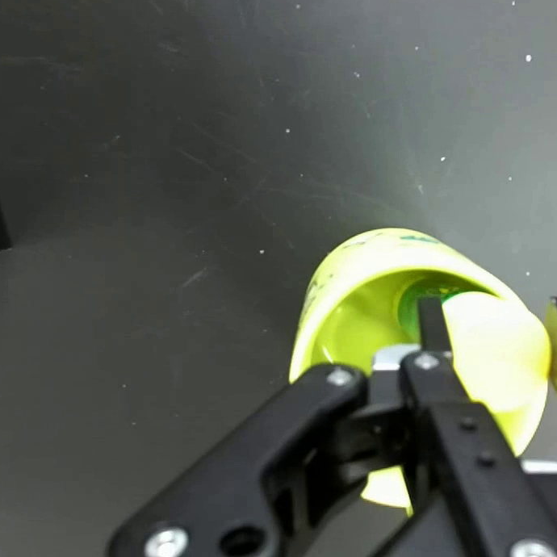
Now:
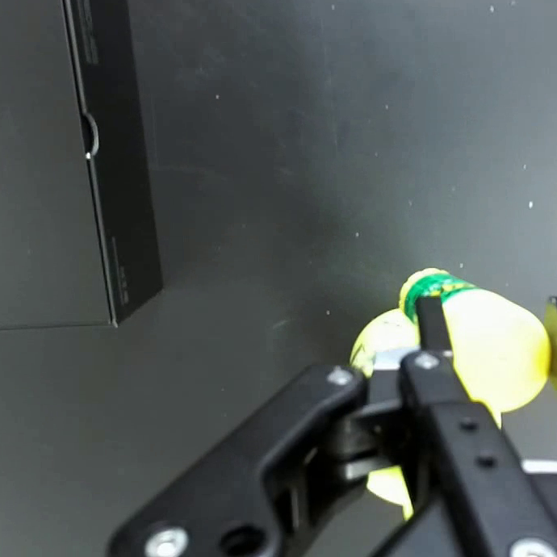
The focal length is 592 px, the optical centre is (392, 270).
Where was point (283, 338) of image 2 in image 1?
[202, 299]
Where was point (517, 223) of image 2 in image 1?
[512, 87]
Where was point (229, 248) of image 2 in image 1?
[102, 173]
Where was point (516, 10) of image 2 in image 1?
out of view
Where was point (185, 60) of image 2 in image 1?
out of view
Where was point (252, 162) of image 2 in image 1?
[116, 39]
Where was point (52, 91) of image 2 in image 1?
out of view
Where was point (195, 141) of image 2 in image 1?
[25, 15]
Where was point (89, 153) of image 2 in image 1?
out of view
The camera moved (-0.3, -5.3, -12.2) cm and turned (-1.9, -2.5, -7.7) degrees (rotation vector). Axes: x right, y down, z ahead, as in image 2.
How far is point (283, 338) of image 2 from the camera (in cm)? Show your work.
Same point in image 1: (202, 299)
Lens distortion: small
Without the rotation = (202, 299) rotated by (1.9, 2.5, 7.7) degrees = (229, 256)
Parallax in y = 256 - 338 = -82 px
Pixels from centre = 256 - 270 = -14 px
Depth = (focal length * move down - pixels from centre * move ahead) / parallax = (592 * (-5.3) - (-14) * (-12.2)) / (-82) = (-3137.6 - 170.8) / (-82) = -3308.4 / (-82) = 40.3 cm
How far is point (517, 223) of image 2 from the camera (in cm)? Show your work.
Same point in image 1: (512, 87)
Lens distortion: small
Without the rotation = (512, 87) rotated by (1.9, 2.5, 7.7) degrees = (566, 83)
Parallax in y = 83 - 223 = -140 px
Pixels from centre = 83 - 270 = -187 px
Depth = (focal length * move down - pixels from centre * move ahead) / parallax = (592 * (-5.3) - (-187) * (-12.2)) / (-140) = (-3137.6 - 2281.4) / (-140) = -5419 / (-140) = 38.7 cm
